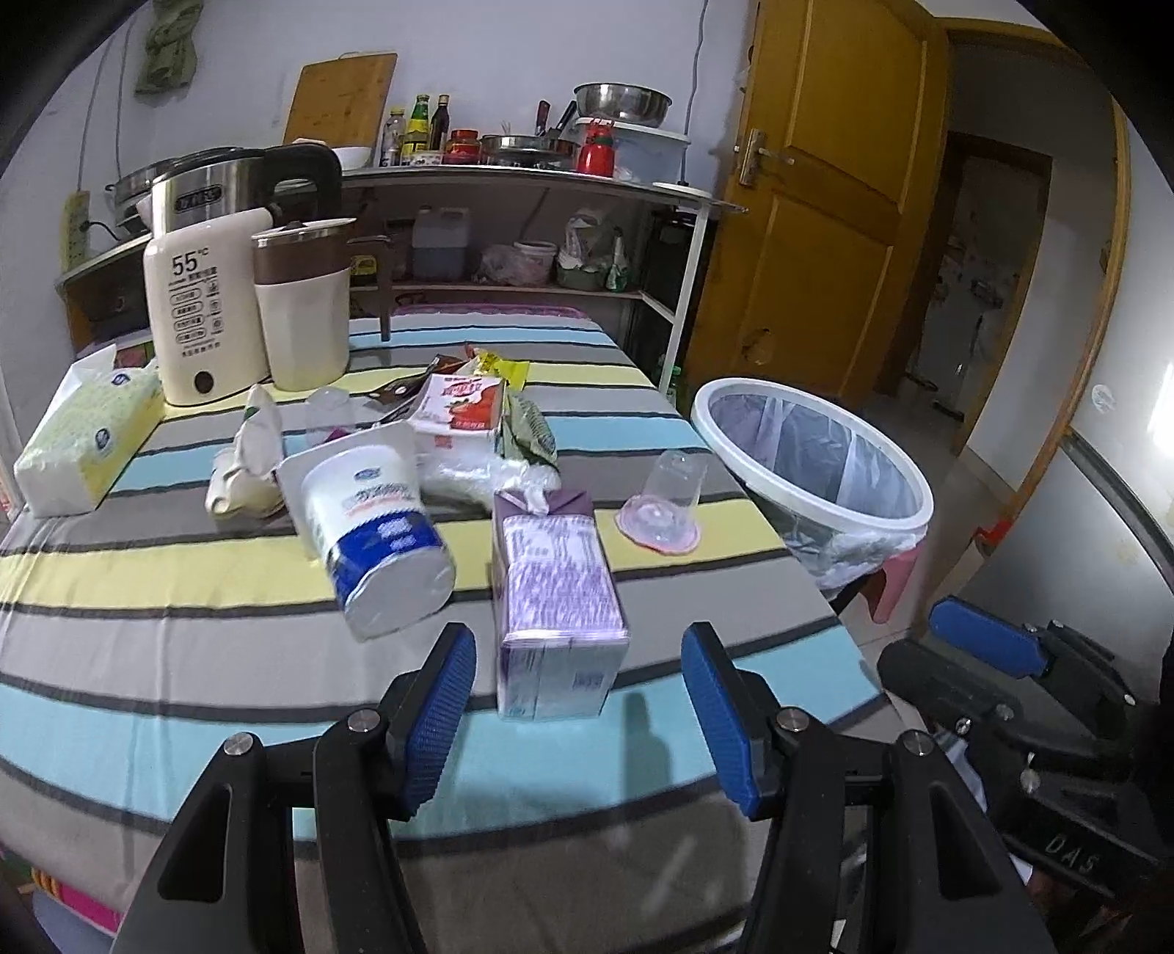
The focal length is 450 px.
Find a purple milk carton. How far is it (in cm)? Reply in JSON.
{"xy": [556, 604], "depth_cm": 12.7}
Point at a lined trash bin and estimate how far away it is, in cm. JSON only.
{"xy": [841, 514], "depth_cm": 26.8}
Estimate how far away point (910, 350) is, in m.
2.280
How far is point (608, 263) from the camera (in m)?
1.164
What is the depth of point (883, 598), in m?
0.868
